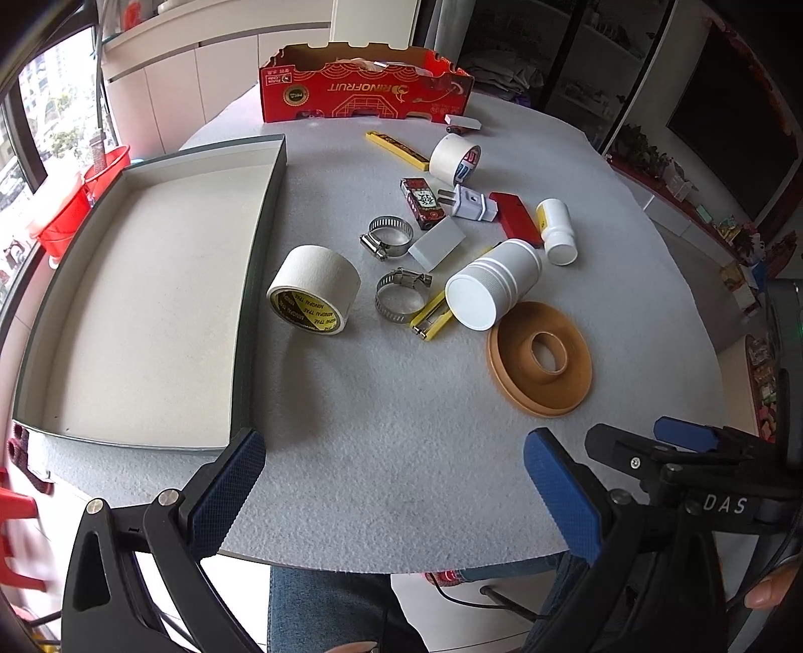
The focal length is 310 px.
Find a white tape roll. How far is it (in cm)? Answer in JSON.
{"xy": [316, 289], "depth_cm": 14.8}
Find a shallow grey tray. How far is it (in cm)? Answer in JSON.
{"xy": [261, 241], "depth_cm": 19.2}
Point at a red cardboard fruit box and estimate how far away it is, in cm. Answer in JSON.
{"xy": [362, 88], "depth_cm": 30.3}
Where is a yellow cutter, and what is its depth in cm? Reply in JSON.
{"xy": [397, 148], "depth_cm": 29.5}
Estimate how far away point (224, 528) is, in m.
0.069
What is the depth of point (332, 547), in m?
0.132
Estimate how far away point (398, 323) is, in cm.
19.9
